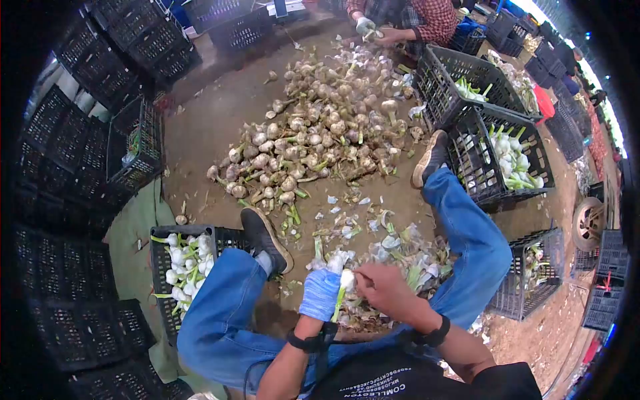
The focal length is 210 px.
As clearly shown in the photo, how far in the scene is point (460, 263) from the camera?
41.9cm

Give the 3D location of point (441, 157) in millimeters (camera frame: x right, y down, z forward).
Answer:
(425, -173, 641)

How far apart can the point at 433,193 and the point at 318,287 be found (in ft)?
1.695

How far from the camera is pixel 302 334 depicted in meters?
0.319

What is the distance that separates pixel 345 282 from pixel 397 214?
40.9cm

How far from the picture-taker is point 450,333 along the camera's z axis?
26.9 centimetres

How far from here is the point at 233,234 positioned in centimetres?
62.1

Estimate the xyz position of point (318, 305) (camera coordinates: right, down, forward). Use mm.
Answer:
(-10, 176, 330)

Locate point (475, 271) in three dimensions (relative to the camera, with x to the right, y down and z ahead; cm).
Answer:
(36.0, 15.8, 37.2)

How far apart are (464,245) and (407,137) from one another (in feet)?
1.641

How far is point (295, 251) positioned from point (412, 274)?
404mm

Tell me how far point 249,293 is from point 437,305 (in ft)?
1.538

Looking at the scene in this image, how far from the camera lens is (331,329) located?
35.9 centimetres

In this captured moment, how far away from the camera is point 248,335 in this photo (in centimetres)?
34.1

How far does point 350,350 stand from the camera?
15.73 inches

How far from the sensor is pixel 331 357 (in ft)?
1.247

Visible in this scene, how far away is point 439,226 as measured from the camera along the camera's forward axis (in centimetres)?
63.1
